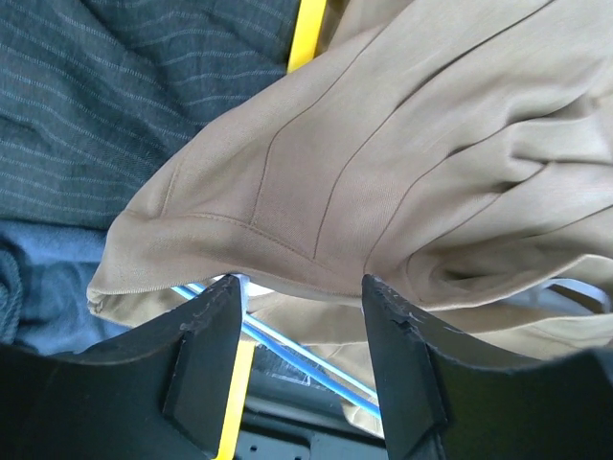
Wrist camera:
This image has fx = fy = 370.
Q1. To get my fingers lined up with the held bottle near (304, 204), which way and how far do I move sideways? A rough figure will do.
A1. Held bottle not visible

Q2. Locate a tan skirt with one point.
A2. (402, 144)

